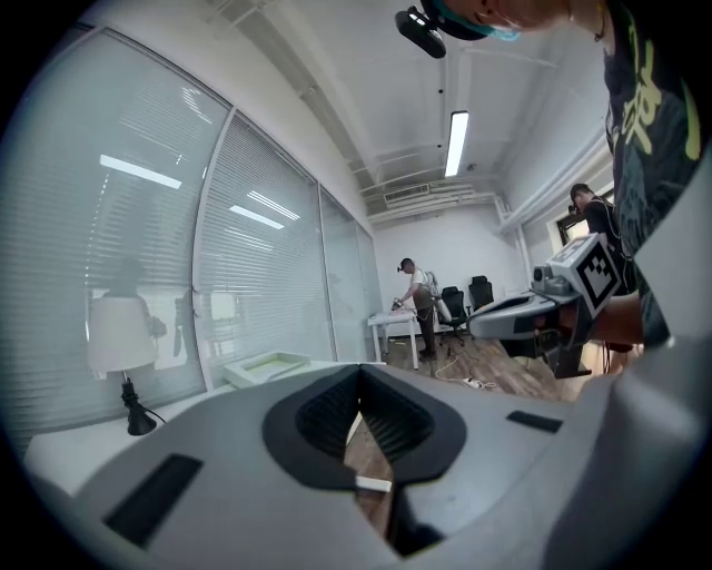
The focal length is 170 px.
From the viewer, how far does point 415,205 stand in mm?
2707

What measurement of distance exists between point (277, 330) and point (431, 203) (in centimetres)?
297.8

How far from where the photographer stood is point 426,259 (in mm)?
2959

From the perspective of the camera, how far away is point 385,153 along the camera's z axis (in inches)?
84.09

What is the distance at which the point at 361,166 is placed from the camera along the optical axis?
7.903 ft

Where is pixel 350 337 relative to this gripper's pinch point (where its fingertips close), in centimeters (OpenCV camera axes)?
(-8.0, 50.0, 155.5)

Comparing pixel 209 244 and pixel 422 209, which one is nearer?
pixel 209 244

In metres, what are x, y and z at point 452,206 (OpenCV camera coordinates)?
(1.692, -1.392, 2.634)

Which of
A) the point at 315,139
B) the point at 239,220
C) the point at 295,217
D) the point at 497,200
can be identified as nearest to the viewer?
the point at 239,220

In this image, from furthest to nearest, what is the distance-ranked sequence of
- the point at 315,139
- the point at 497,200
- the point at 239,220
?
the point at 497,200
the point at 315,139
the point at 239,220

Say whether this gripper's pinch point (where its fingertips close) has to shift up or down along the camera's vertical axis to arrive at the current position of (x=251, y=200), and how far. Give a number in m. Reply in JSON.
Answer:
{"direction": "up", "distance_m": 0.503}

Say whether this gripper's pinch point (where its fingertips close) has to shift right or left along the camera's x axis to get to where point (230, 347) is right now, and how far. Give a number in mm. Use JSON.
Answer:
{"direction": "left", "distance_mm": 552}

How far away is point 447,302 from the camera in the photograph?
266.1 centimetres

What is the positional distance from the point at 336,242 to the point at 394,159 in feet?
5.720

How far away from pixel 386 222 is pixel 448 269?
1.519 meters

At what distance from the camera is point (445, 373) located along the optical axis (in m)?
1.564

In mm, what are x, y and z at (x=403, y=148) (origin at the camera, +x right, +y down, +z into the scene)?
(669, -2003, 2046)

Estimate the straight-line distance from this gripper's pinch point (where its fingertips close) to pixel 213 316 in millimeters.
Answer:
733

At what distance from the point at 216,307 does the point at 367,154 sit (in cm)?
264.7

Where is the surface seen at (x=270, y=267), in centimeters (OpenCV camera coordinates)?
(-48.8, -9.0, 87.7)

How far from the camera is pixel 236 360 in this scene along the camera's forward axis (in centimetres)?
58.6

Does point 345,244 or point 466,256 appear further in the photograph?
point 466,256

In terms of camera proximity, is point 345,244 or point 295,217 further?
point 345,244

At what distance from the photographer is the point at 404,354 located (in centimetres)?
235.8

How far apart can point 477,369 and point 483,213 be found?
2.801 meters

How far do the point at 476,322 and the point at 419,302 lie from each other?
7.063 ft

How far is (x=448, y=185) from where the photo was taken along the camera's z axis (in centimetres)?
253.7
